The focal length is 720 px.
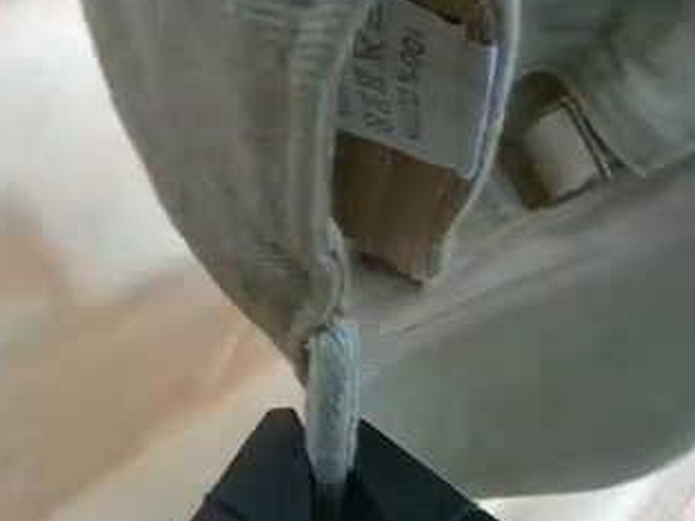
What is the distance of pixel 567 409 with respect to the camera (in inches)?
6.56

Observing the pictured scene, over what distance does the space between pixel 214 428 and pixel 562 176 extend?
125 mm

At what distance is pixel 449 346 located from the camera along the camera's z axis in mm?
157

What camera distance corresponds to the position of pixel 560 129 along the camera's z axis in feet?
0.55

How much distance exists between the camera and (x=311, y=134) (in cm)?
8.0

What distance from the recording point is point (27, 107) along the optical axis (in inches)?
8.39

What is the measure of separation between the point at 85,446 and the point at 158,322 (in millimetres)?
45

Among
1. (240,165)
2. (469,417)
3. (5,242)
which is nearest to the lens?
(240,165)

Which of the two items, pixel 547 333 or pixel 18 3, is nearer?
pixel 547 333

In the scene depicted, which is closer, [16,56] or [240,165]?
[240,165]

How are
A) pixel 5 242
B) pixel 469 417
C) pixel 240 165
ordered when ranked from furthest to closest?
pixel 5 242
pixel 469 417
pixel 240 165

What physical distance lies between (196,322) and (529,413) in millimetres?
110

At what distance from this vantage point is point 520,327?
16.4cm

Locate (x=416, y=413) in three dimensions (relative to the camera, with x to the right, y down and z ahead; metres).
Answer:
(0.014, 0.033, 0.154)

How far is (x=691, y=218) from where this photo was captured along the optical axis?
0.17 metres

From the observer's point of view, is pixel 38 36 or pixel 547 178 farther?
pixel 38 36

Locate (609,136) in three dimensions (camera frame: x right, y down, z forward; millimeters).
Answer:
(56, -27, 167)

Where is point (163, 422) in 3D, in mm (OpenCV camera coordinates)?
(-56, 49, 210)

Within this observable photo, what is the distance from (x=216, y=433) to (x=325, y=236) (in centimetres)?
15.0

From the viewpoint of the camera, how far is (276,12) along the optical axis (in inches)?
3.00

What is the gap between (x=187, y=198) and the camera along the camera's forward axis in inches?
3.83

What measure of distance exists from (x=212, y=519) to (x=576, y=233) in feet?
0.40
